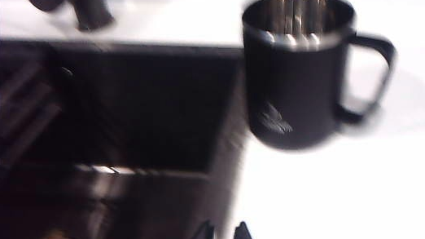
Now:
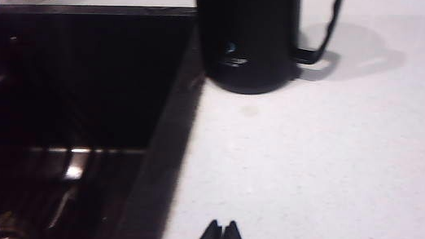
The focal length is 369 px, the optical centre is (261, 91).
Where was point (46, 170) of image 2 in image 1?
[97, 190]
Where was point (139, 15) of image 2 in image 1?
[186, 54]
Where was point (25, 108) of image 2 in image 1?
[79, 132]
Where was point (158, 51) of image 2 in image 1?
[202, 87]
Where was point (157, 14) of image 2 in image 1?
[203, 54]
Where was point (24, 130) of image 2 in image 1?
[77, 151]
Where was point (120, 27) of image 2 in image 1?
[168, 65]
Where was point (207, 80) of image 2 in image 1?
[250, 135]
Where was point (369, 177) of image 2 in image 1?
out of view
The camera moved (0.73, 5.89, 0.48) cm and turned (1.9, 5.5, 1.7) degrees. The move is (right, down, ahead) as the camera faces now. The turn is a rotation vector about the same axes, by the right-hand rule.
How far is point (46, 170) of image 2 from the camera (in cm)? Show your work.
In image 1: (97, 190)
Lens distortion: small
Without the rotation = (97, 190) rotated by (-1.9, -5.5, -1.7) degrees = (54, 214)
Disparity in y = 214 - 170 = 44 px
Pixels from centre = 214 - 91 = 123 px
Depth = (focal length * move down - pixels from centre * move ahead) / disparity = (369 * 5.89 - 123 * 0.48) / 44 = (2173.41 - 59.04) / 44 = 2114.37 / 44 = 48.1 cm
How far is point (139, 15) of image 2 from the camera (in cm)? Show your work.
In image 1: (186, 54)
Lens distortion: small
Without the rotation = (186, 54) rotated by (-1.9, -5.5, -1.7) degrees = (148, 68)
Disparity in y = 68 - 15 = 53 px
Pixels from centre = 68 - 91 = -23 px
Depth = (focal length * move down - pixels from centre * move ahead) / disparity = (369 * 5.89 - (-23) * 0.48) / 53 = (2173.41 - (-11.04)) / 53 = 2184.45 / 53 = 41.2 cm
